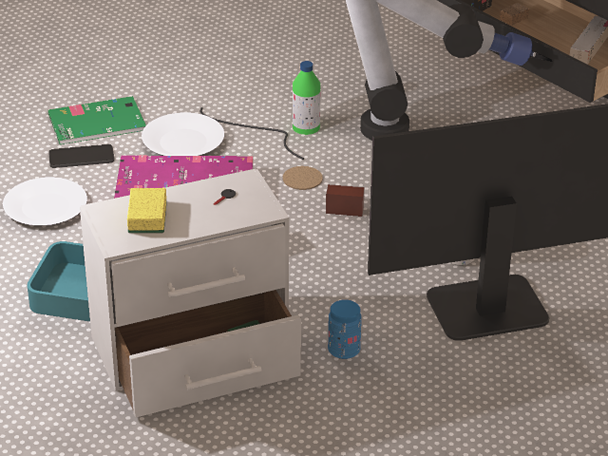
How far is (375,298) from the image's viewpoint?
3.320 meters

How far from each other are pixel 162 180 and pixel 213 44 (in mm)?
711

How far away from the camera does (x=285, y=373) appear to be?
10.145 ft

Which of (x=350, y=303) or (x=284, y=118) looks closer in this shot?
(x=350, y=303)

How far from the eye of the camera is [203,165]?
3.612m

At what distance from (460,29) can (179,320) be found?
992 millimetres

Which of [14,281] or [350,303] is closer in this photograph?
[350,303]

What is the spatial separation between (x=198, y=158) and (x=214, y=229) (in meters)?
0.688

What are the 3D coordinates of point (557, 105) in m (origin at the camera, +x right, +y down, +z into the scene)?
(0.619, -0.298, 3.934)

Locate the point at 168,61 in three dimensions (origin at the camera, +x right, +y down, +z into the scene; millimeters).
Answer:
(-344, -424, 4095)

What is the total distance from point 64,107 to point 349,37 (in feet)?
2.597

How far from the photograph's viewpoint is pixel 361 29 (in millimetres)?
3637

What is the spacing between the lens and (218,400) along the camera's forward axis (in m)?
3.066

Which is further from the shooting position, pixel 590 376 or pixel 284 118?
pixel 284 118

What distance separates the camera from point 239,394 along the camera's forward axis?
10.104ft

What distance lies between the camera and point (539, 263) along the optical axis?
3.420 meters

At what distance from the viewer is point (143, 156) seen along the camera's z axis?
11.947 ft

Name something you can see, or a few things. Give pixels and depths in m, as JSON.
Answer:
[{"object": "monitor", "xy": [488, 207], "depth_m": 3.108}, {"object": "jar", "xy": [344, 329], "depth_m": 3.113}]
